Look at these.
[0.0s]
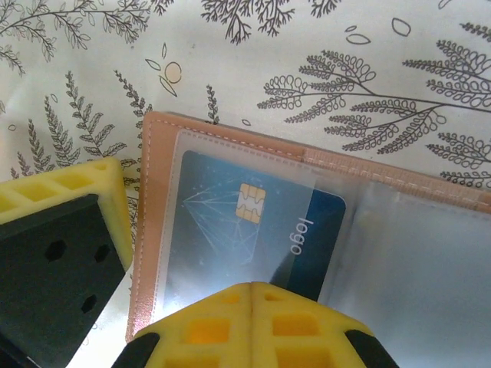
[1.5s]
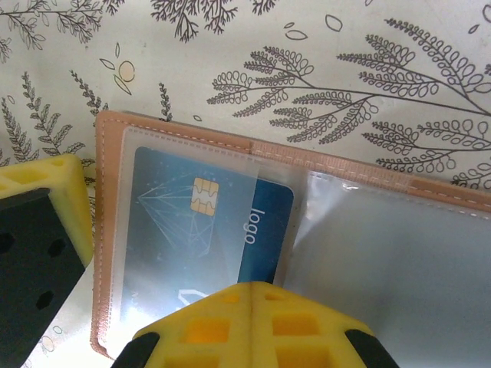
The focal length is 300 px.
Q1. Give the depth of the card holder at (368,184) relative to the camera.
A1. The card holder at (368,184) sits about 8.1 cm away.

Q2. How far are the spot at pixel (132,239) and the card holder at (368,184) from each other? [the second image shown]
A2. Best guess: 8.8 cm.

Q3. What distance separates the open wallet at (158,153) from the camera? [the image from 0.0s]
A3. 11.3 cm or so.

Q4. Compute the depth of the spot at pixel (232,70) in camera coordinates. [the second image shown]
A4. Estimated at 9.2 cm.

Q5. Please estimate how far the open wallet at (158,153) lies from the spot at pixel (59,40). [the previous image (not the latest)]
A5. Just about 7.1 cm.

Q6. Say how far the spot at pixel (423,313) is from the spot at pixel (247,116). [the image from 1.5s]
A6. Close to 7.6 cm.

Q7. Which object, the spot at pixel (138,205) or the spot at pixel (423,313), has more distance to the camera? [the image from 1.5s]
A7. Looks like the spot at pixel (138,205).

